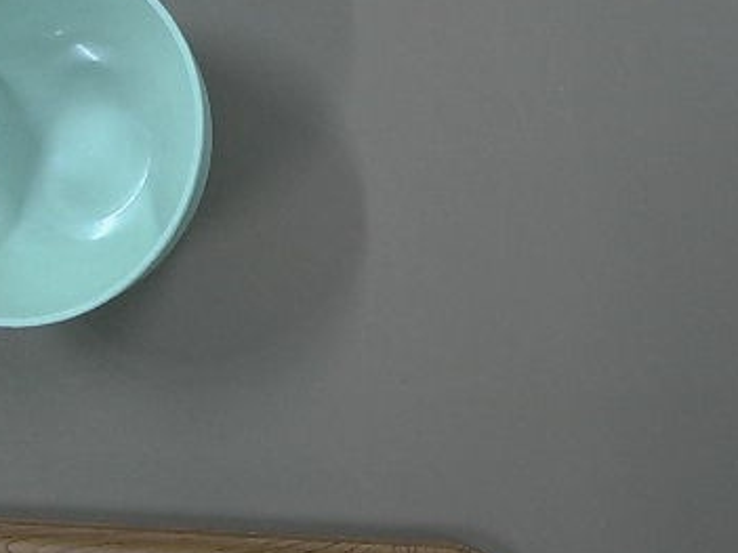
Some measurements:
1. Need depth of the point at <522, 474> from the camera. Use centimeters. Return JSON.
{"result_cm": 36.5}
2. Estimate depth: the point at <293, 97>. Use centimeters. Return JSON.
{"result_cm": 38.1}
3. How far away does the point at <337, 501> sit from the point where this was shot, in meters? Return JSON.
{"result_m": 0.376}
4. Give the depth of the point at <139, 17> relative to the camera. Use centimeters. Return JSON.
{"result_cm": 34.7}
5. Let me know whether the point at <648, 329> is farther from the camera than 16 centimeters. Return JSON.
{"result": true}
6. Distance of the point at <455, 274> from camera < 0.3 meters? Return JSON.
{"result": false}
